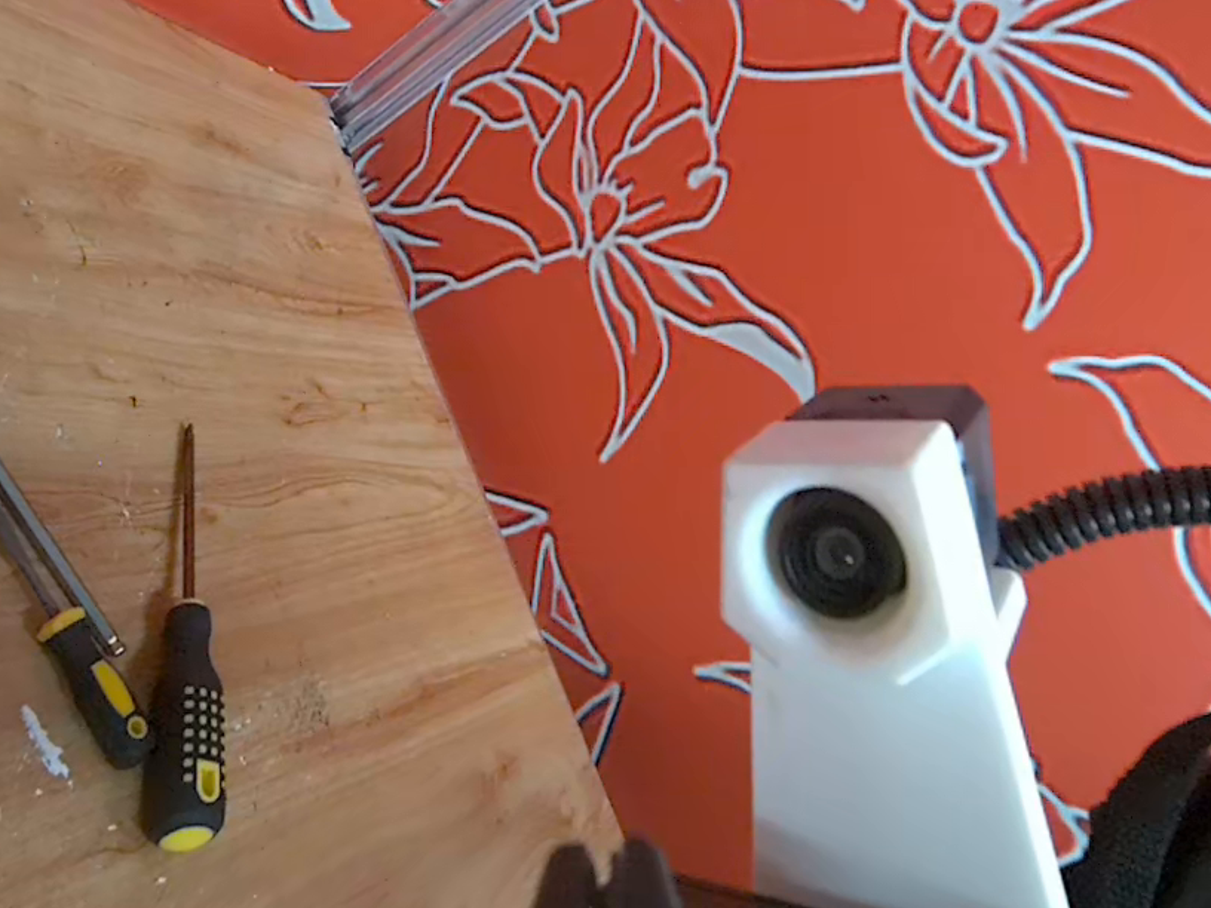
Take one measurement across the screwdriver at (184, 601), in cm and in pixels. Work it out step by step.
Real span ≈ 19.2 cm
Opposite edges: (184, 428), (184, 850)
Span in pixels = 850 - 428 = 422 px
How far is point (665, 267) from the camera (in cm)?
77.3
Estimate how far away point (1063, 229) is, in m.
0.659
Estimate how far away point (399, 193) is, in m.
0.879
